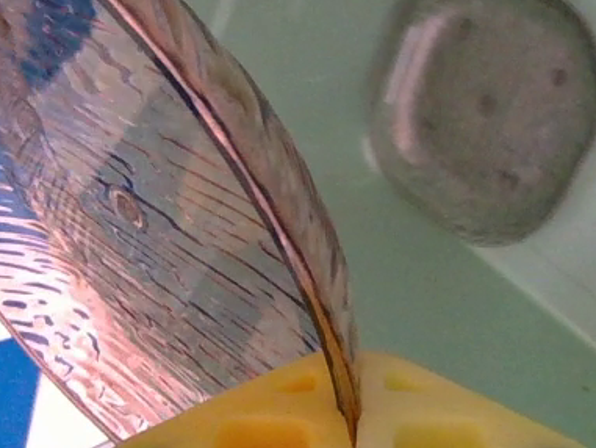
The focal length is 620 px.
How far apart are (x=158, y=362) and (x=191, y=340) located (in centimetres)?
1.8

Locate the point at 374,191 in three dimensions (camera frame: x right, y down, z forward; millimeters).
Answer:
(50, -21, 396)

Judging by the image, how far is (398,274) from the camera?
339 millimetres

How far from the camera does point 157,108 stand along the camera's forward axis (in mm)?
115

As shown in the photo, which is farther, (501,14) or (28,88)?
(501,14)

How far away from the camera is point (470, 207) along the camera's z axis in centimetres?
36.4

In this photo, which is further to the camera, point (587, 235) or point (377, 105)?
point (377, 105)

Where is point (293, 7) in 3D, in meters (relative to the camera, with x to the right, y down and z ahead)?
(-0.002, -0.112, 0.312)

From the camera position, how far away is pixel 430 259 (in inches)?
14.07

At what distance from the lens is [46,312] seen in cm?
17.8

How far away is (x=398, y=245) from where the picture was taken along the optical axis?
14.19 inches

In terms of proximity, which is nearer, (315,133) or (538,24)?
(538,24)

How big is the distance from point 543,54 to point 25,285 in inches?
10.53

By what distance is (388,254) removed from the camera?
0.35 m

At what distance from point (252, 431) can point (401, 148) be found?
329mm

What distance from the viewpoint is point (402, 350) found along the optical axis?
0.30 m

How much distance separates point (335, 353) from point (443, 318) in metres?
0.26

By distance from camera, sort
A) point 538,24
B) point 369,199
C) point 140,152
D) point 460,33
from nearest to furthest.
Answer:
point 140,152
point 538,24
point 460,33
point 369,199

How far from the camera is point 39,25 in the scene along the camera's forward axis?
0.12 m

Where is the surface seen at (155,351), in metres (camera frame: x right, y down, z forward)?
(-0.036, 0.032, 0.165)

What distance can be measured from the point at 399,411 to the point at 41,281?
129 mm

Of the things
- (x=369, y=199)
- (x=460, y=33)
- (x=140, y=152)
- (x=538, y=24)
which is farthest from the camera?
(x=369, y=199)

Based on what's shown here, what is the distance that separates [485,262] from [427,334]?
8.0 centimetres
